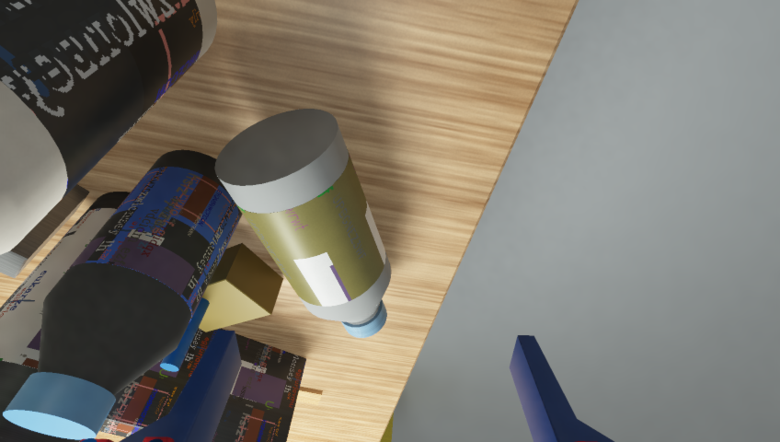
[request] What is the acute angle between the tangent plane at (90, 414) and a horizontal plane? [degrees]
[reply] roughly 90°
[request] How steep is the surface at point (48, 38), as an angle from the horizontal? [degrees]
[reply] roughly 90°
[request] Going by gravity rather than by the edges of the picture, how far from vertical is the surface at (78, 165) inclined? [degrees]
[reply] roughly 0°
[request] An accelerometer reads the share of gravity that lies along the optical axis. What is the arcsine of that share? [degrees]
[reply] roughly 45°
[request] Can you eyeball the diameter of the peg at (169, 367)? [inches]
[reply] roughly 0.4 inches
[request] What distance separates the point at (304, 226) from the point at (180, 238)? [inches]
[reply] roughly 2.4 inches
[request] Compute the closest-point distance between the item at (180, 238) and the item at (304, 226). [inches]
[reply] roughly 0.8 inches
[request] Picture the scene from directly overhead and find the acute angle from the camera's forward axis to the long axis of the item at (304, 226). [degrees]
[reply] roughly 18°
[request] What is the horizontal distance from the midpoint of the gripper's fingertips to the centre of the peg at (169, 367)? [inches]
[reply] roughly 6.5 inches
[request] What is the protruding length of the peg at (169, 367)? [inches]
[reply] roughly 1.8 inches
